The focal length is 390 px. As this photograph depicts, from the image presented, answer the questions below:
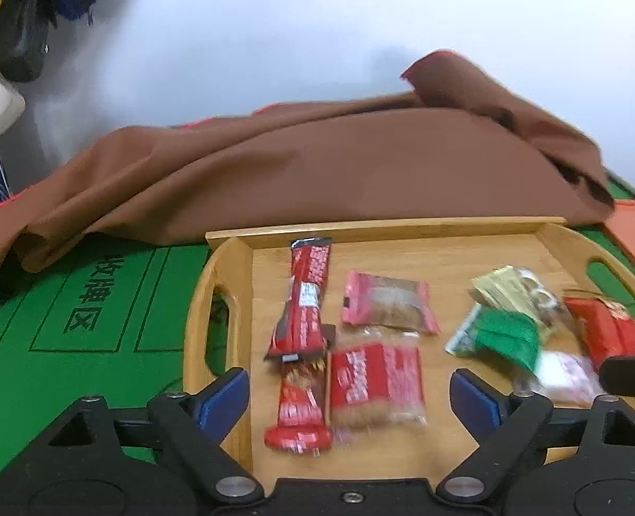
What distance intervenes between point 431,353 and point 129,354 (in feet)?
0.73

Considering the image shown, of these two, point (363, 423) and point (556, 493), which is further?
point (363, 423)

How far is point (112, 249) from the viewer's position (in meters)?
0.38

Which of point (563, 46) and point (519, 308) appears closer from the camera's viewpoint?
point (519, 308)

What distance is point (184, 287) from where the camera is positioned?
1.084 ft

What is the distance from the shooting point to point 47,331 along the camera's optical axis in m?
0.28

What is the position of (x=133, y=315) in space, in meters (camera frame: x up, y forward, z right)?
(-0.046, 0.302, -0.156)

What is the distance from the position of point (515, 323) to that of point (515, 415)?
0.17 meters

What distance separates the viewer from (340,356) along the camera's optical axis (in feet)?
0.78

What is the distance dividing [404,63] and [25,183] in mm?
1048

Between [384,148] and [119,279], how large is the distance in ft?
1.00

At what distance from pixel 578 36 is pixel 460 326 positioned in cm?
94.7

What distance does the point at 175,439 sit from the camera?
0.07 m

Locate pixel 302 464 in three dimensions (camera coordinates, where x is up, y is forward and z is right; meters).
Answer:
(-0.111, 0.190, -0.010)

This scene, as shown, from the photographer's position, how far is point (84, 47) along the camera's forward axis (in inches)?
27.29

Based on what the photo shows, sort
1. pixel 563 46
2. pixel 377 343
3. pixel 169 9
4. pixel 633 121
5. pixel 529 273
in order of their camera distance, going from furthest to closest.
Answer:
pixel 633 121, pixel 563 46, pixel 169 9, pixel 529 273, pixel 377 343

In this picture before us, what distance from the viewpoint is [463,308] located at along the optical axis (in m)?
0.29

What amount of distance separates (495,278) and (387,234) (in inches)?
4.37

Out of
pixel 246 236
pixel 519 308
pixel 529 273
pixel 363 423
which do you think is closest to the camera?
pixel 363 423

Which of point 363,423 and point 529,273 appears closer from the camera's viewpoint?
point 363,423

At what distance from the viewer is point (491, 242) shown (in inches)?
14.33

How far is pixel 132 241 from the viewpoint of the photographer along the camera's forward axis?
39.5 centimetres

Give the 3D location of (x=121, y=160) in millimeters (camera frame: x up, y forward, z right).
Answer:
(110, 386, -219)
